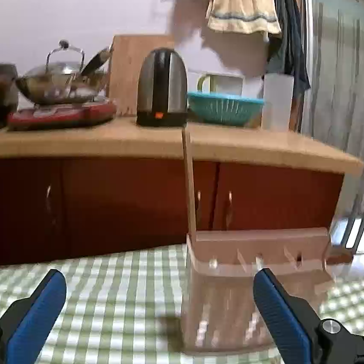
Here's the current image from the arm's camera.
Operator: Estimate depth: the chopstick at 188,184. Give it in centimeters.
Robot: 25.3 cm
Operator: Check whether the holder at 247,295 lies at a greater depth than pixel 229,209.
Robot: no
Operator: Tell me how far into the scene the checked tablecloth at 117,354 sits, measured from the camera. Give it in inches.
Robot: 10.2 in
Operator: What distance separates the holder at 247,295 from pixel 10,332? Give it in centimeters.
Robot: 21.5 cm
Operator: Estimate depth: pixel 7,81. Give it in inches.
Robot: 27.2 in
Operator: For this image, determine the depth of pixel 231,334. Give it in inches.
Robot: 10.0 in
